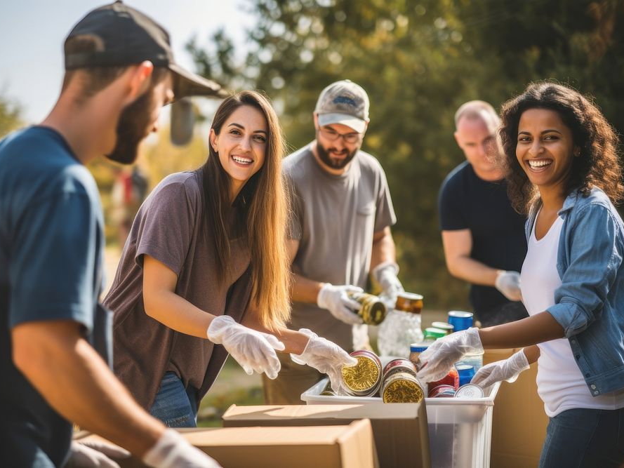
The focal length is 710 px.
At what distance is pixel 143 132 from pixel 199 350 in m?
1.21

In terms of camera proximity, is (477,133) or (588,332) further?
(477,133)

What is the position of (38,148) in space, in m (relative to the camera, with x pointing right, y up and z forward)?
(-0.54, 0.17, 1.41)

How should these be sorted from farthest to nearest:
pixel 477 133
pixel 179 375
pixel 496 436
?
pixel 477 133 → pixel 496 436 → pixel 179 375

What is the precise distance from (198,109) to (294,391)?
783 cm

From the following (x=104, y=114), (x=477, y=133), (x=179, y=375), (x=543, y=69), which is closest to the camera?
(x=104, y=114)

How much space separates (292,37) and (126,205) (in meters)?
4.68

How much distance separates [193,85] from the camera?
78.6 inches

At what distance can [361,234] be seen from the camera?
4.07m

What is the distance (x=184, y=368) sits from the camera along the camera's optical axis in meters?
2.59

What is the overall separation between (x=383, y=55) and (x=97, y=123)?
941cm

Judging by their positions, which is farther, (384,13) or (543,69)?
(384,13)

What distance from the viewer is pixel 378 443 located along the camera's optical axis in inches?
82.5

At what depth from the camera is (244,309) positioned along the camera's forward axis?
2.80 meters

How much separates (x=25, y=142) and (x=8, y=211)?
0.51ft

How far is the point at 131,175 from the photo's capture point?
13.0 meters

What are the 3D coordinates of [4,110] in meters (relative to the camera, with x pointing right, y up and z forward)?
(-6.45, 2.59, 14.91)

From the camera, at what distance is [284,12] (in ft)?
32.2

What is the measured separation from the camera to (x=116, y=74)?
1.53m

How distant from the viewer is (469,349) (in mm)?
2410

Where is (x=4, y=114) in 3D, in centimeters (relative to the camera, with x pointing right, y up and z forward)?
(-644, 251, 1488)

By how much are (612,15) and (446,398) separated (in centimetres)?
456

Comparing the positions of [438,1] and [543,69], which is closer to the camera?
[543,69]
